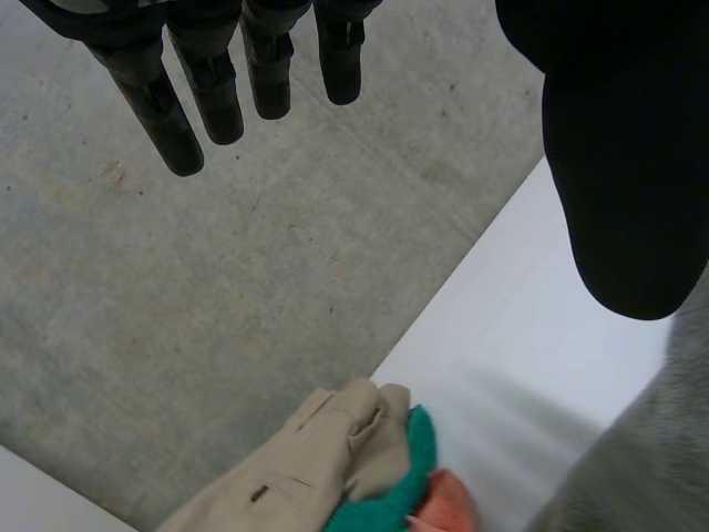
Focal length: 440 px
> Of pixel (404, 438) and pixel (172, 406), which sits deeper in the scene?
pixel (172, 406)
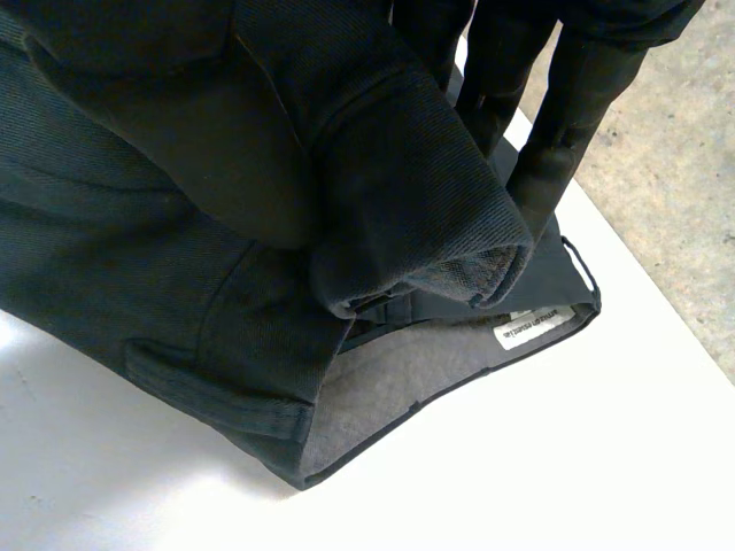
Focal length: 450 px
> Of pixel (543, 427) and pixel (644, 124), which sits deeper in the scene?
pixel (644, 124)
